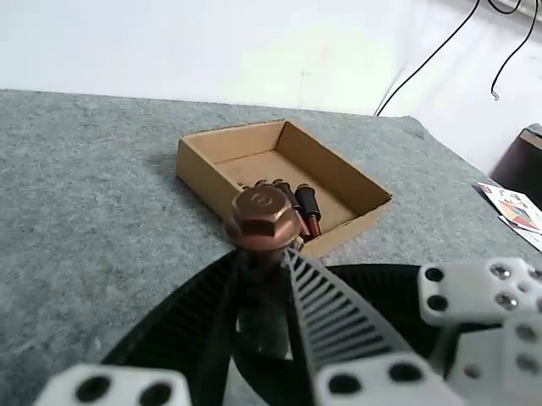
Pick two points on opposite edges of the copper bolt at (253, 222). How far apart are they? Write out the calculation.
Actual size ≈ 2.1 cm
Edges: (226, 234), (291, 207)
Size in pixels = √((291 - 226)² + (234 - 207)²) = 70 px
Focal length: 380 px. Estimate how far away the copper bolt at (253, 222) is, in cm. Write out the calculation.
Depth = focal length · actual size / size in pixels = 380 · 2.1 / 70 = 11.4 cm
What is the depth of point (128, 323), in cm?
21.8
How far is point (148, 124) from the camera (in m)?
0.38
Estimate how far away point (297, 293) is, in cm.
10.5
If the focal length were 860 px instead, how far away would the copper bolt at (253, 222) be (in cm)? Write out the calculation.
Depth = focal length · actual size / size in pixels = 860 · 2.1 / 70 = 25.8 cm
